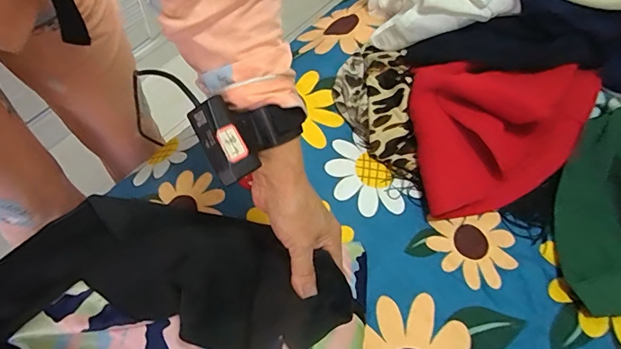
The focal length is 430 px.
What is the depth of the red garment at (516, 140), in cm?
52.5
